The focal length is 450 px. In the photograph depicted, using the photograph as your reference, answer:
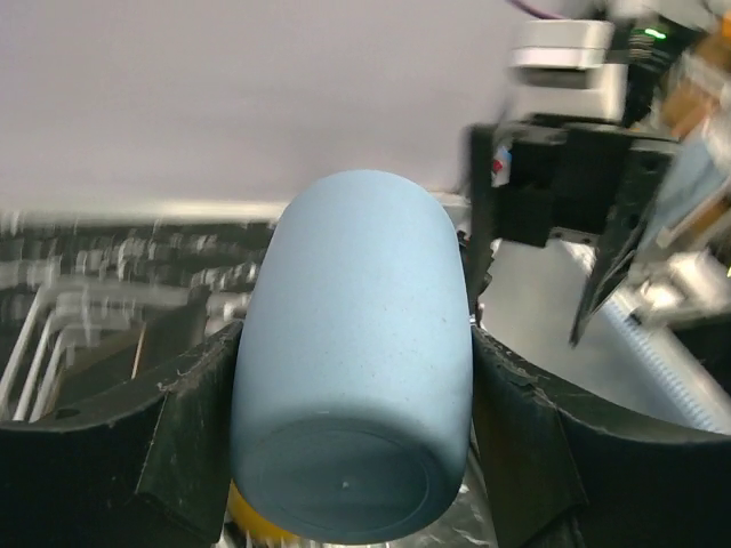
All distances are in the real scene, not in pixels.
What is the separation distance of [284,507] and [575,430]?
0.070 metres

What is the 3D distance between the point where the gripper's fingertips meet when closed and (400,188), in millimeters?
52

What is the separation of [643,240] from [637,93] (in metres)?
0.106

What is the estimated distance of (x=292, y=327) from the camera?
105 millimetres

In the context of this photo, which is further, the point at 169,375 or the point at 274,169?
the point at 274,169

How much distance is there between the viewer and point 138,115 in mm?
634

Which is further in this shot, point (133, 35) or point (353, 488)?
point (133, 35)

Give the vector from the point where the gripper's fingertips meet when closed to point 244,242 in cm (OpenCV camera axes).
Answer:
(-18.9, -7.5, 54.6)

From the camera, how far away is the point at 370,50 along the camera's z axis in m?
0.685

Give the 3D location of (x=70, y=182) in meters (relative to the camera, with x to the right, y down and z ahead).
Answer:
(-0.449, -0.146, 0.667)

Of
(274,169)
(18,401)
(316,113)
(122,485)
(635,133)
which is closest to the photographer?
(122,485)

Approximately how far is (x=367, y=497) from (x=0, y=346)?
1.733 ft

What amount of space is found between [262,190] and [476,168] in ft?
1.913

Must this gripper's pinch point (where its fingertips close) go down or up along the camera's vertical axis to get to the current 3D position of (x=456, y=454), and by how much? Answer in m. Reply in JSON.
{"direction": "down", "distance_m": 0.019}

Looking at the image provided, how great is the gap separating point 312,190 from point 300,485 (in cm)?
9.6

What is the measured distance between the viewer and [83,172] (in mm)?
666

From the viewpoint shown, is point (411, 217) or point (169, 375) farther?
point (411, 217)

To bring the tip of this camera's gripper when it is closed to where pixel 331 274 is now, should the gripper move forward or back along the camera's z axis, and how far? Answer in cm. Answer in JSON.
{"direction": "back", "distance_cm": 3.4}

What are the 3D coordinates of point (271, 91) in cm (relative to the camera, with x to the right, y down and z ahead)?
(-14.7, -28.5, 67.8)

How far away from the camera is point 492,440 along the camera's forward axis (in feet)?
0.387

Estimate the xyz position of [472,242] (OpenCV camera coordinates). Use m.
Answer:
(0.075, -0.026, 0.320)

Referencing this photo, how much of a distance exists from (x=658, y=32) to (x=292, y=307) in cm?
30.9

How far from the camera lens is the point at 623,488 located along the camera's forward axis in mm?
60

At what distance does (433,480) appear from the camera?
0.323 ft

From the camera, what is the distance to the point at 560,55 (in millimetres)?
247

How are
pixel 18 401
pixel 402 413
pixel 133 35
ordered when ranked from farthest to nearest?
pixel 133 35, pixel 18 401, pixel 402 413

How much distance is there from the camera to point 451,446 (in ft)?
0.313
